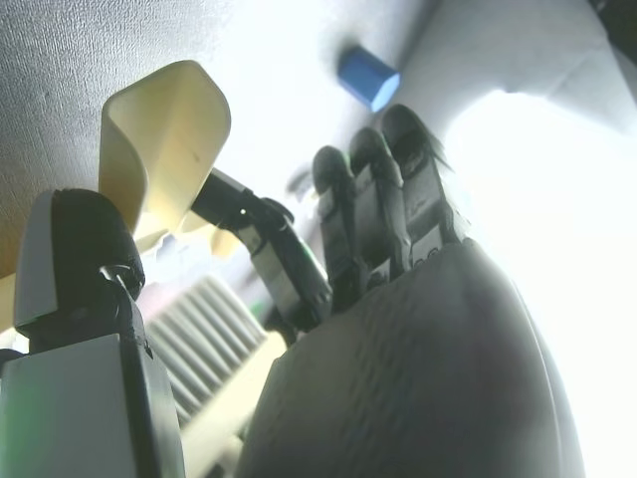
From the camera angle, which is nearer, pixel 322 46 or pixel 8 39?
pixel 8 39

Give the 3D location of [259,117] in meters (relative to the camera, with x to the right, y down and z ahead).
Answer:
(-0.053, -0.089, 0.212)

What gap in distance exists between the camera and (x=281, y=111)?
0.228 meters

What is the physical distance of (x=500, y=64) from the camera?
12.04 inches

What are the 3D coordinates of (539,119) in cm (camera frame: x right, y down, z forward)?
(18.8, -12.7, 30.8)

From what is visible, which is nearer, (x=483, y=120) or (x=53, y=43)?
(x=53, y=43)

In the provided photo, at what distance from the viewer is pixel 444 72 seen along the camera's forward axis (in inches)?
13.32

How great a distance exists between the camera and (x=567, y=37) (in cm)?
26.8

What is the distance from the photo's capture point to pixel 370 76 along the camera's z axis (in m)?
0.243

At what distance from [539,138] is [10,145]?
0.379 metres

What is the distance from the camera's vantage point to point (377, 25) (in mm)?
250

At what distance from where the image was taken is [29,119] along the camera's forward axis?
0.106 m

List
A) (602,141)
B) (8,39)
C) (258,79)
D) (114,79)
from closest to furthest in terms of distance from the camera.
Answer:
(8,39) → (114,79) → (258,79) → (602,141)

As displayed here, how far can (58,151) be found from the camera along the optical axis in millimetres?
123

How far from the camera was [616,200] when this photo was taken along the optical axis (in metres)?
0.308

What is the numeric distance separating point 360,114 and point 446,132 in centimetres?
10.2

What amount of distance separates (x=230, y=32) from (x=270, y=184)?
15.2cm

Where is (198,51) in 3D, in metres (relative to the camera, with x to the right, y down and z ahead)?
(-0.062, -0.088, 0.142)

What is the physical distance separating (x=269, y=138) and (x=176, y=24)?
11.6 cm

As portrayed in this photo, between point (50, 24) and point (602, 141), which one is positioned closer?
point (50, 24)

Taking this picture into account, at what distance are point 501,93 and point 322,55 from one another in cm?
19.5

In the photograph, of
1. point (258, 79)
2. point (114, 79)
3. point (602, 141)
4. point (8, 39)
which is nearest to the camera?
point (8, 39)
